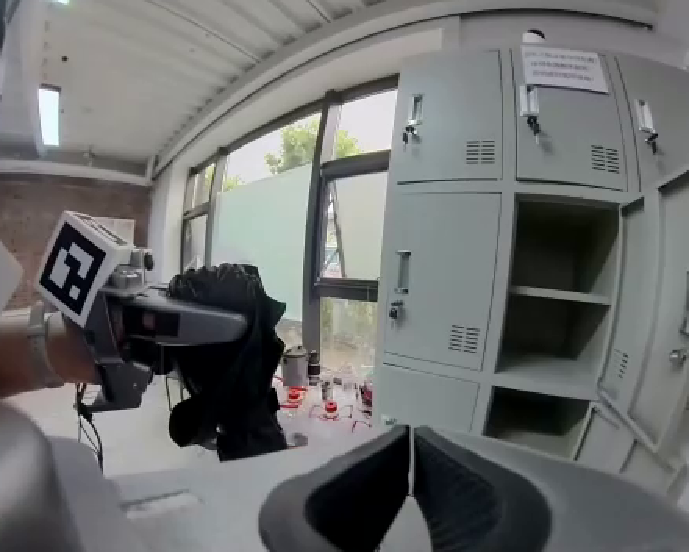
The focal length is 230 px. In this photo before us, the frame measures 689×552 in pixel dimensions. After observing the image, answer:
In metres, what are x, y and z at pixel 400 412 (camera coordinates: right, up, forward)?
(0.139, -0.367, 0.558)

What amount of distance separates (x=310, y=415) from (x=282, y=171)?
190.6 centimetres

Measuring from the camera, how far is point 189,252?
3199 mm

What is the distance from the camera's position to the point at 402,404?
1.826 feet

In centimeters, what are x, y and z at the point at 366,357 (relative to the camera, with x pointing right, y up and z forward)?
(14.3, -58.1, 162.9)

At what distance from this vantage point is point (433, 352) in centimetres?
51.9

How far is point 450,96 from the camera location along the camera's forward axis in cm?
51.5

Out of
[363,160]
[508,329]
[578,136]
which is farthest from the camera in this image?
[363,160]

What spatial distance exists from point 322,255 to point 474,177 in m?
1.37

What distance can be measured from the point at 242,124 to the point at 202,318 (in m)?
2.68

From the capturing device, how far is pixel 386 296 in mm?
601

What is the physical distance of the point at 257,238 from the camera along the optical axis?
2.23 metres

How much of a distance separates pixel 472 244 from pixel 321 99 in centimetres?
198.3

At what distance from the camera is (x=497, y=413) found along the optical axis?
584 mm

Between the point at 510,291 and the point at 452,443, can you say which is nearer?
the point at 452,443

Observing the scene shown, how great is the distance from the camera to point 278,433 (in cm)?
21.1

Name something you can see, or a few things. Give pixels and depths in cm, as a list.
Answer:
- umbrella [224,355]: 19.7 cm
- grey lockers [525,260]: 71.5 cm
